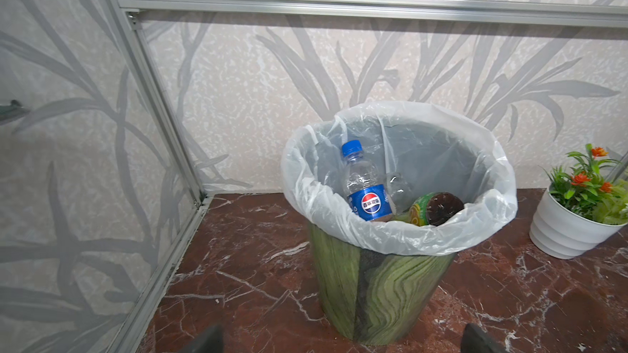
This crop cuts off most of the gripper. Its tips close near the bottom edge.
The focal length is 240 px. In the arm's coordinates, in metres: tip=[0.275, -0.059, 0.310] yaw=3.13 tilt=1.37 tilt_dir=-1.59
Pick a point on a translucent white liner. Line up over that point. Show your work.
Translucent white liner: at (400, 238)
Going straight down, the gripper lands: below the picture
Offset right in the picture ≈ 0.051 m
Offset up in the picture ≈ 0.090 m
Picture right, in the arm's axes = (cos(yaw), sin(yaw)) = (cos(3.13), sin(3.13)) = (-1.000, 0.012)
Picture up, in the arm's axes = (-sin(yaw), cos(yaw)) = (-0.012, -1.000)
Move = offset right · picture right + offset up · picture up = 0.051 · (-1.000, 0.012) + 0.090 · (-0.012, -1.000) = (-0.052, -0.089) m
Target = tip + move = (0.275, -0.059) + (-0.052, -0.089) = (0.223, -0.148) m
Length of the move = √((-0.052)² + (-0.089)²) = 0.103 m
Lined up to begin with (within 0.02 m)? 0.103 ≥ 0.02, so no
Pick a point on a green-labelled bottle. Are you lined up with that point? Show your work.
Green-labelled bottle: at (434, 209)
Going straight down, the gripper lands: below the picture
Offset right in the picture ≈ 0.119 m
Offset up in the picture ≈ 0.177 m
Picture right, in the arm's axes = (cos(yaw), sin(yaw)) = (cos(3.13), sin(3.13)) = (-1.000, 0.012)
Picture up, in the arm's axes = (-sin(yaw), cos(yaw)) = (-0.012, -1.000)
Move = offset right · picture right + offset up · picture up = 0.119 · (-1.000, 0.012) + 0.177 · (-0.012, -1.000) = (-0.121, -0.176) m
Target = tip + move = (0.275, -0.059) + (-0.121, -0.176) = (0.154, -0.235) m
Length of the move = √((-0.121)² + (-0.176)²) = 0.214 m
Lined up (within 0.02 m)? 0.214 ≥ 0.02, so no
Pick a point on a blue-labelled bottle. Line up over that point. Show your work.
Blue-labelled bottle: at (365, 191)
Going straight down, the gripper lands: below the picture
Offset right in the picture ≈ 0.041 m
Offset up in the picture ≈ 0.230 m
Picture right, in the arm's axes = (cos(yaw), sin(yaw)) = (cos(3.13), sin(3.13)) = (-1.000, 0.012)
Picture up, in the arm's axes = (-sin(yaw), cos(yaw)) = (-0.012, -1.000)
Move = offset right · picture right + offset up · picture up = 0.041 · (-1.000, 0.012) + 0.230 · (-0.012, -1.000) = (-0.044, -0.230) m
Target = tip + move = (0.275, -0.059) + (-0.044, -0.230) = (0.231, -0.289) m
Length of the move = √((-0.044)² + (-0.230)²) = 0.234 m
Lined up to begin with (within 0.02 m)? 0.234 ≥ 0.02, so no
